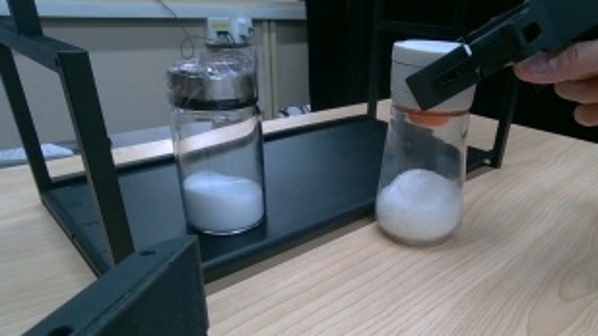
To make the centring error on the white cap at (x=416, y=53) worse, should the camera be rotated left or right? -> left
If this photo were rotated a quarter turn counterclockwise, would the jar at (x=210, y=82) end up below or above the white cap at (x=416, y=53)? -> below
